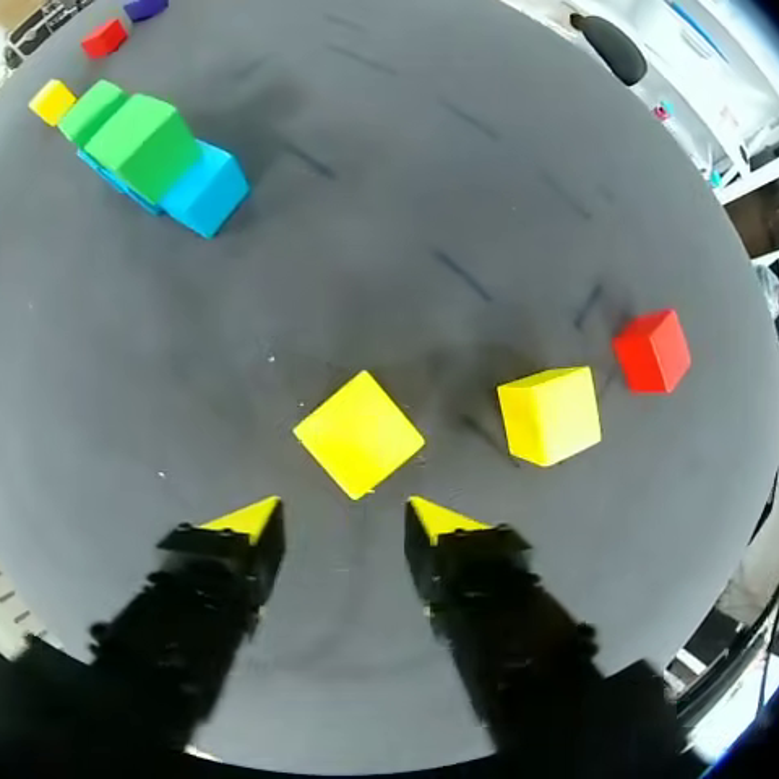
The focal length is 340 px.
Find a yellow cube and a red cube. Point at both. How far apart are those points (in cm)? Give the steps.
Yellow cube: at (357, 434), depth ≈ 10.4 cm
Red cube: at (649, 348), depth ≈ 11.1 cm
Difference in the image plane ≈ 13.4 cm
Depth difference = 11.1 - 10.4 = 0.7 cm
Straight-line distance = √(difference in the image plane² + depth difference²) = √(13.4² + 0.7²) = 13.4 cm
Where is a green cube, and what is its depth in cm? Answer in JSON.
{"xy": [145, 145], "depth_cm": 7.8}
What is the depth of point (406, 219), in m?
0.136
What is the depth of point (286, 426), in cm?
13.4
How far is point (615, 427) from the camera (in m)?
0.137
